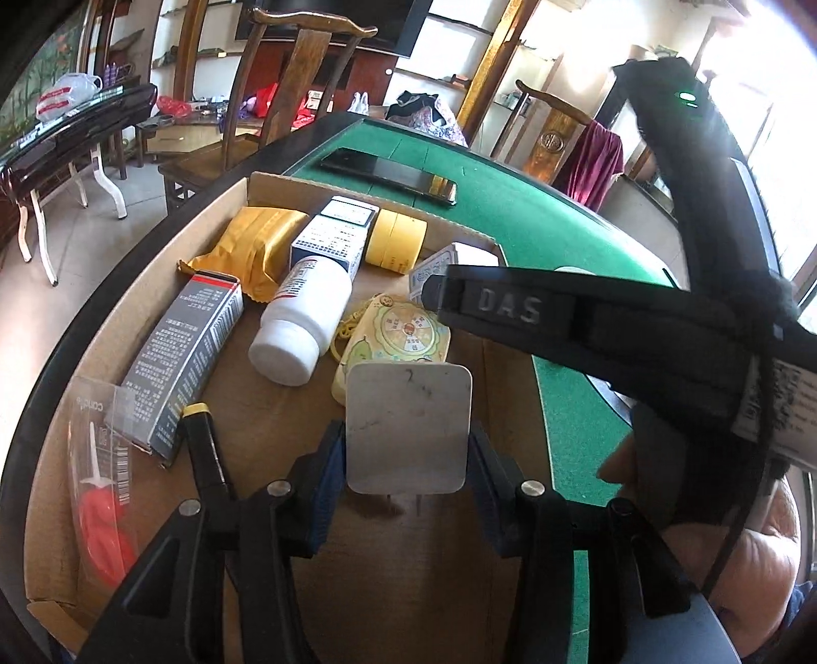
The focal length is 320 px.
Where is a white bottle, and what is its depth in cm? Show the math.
Position in the image: (302, 316)
Edge pixels: (270, 301), (332, 337)
Size in pixels = √((332 - 270)² + (337 - 301)²) = 72 px
Actual size ≈ 3.1 cm
Distance from the camera = focal length × actual size / size in pixels = 320 × 3.1 / 72 = 13.8 cm
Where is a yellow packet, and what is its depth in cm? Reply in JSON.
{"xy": [250, 252], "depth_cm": 15.0}
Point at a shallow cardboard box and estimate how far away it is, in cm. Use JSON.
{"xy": [398, 586], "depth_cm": 10.1}
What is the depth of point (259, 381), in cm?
13.6
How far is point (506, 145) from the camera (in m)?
1.541
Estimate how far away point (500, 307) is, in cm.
7.0
